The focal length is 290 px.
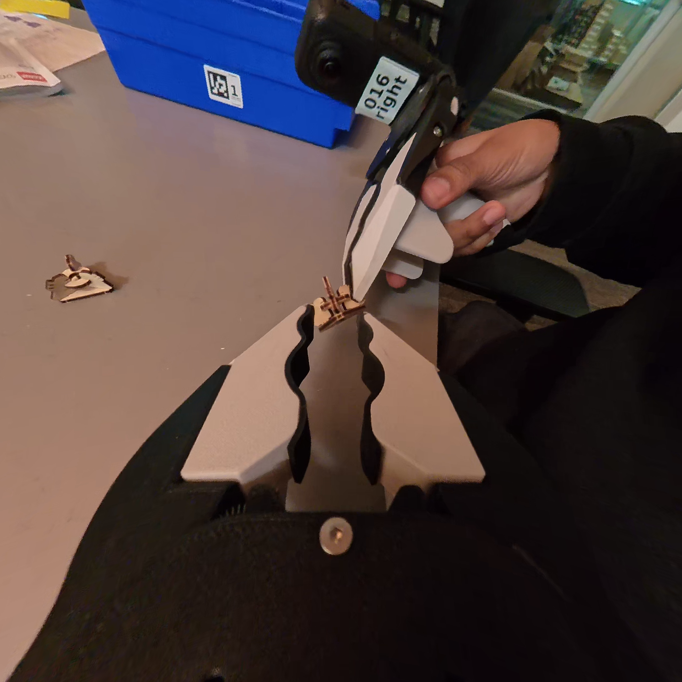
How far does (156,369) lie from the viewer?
17.3 centimetres

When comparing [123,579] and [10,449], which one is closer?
[123,579]

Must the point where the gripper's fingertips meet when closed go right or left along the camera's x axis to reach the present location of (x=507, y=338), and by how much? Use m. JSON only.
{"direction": "right", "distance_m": 0.171}

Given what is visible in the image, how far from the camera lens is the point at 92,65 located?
0.361 metres

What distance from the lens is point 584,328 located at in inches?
8.85

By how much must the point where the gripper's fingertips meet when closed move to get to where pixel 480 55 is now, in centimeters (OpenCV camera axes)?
(76.3, -154.5, 141.3)

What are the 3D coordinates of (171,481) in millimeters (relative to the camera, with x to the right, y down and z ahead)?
(-37, 31, 62)

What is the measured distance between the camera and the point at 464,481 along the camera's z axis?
0.207ft

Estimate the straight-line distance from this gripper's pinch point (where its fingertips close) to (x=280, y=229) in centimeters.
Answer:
14.9

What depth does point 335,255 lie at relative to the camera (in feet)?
0.838

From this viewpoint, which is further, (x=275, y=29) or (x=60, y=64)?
(x=60, y=64)

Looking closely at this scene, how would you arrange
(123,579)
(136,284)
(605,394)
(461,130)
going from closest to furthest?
1. (123,579)
2. (605,394)
3. (136,284)
4. (461,130)

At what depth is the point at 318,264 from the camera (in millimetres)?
245

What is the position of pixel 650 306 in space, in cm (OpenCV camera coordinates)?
(19.5, -2.2, 18.1)

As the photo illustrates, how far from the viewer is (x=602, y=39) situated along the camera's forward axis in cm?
312.2

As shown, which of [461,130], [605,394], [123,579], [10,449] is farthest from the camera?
[461,130]

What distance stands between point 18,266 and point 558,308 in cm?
51.9

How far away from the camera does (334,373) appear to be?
0.633 feet

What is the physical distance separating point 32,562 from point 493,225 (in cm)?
29.9

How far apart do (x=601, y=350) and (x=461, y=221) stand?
12.4 cm

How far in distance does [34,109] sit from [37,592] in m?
0.422

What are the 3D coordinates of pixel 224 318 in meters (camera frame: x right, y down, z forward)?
(-0.082, -0.016, 0.200)

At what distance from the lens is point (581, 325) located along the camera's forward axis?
0.230 meters

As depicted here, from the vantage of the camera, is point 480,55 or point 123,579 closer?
point 123,579

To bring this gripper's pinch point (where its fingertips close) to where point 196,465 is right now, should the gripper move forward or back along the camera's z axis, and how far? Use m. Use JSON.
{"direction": "back", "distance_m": 0.087}

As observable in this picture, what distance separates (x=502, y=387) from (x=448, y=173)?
154 millimetres

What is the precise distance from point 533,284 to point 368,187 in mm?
276
